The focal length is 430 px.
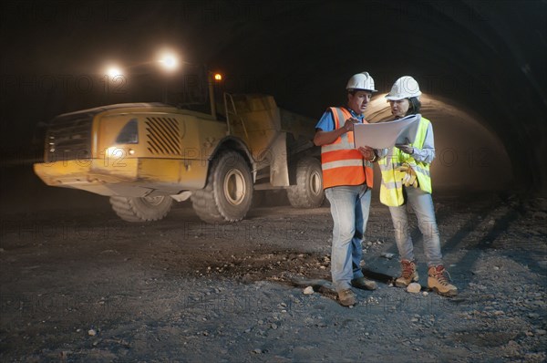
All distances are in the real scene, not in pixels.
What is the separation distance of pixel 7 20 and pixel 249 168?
4.76 m

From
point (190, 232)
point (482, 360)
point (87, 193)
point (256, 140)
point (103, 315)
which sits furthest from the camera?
point (87, 193)

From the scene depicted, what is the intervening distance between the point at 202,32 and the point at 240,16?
0.84 meters

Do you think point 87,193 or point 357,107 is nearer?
point 357,107

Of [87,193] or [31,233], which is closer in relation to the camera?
[31,233]

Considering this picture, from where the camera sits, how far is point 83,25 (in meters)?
7.80

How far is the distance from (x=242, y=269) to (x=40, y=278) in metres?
1.82

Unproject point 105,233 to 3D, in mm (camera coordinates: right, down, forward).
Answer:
(-2381, 742, 6102)

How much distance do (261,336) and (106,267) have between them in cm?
228

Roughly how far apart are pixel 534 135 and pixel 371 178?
7535 millimetres

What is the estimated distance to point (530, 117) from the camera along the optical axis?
28.0 feet

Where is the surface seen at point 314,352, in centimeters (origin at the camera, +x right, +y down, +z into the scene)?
(22, 91, 230)

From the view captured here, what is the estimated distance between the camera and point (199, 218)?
308 inches

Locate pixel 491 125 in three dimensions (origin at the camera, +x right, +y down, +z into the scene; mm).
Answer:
(6656, -1709, 13141)

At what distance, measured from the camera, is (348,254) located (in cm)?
310

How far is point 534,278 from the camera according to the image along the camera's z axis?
3453 millimetres

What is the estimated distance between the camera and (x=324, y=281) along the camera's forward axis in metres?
3.55

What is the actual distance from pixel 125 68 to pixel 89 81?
149 centimetres

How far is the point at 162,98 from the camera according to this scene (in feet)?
20.9

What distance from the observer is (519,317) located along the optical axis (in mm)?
2664

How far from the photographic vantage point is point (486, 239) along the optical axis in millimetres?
5184

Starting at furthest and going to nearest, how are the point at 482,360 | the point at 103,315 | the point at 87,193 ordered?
the point at 87,193, the point at 103,315, the point at 482,360

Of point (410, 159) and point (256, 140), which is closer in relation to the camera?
point (410, 159)
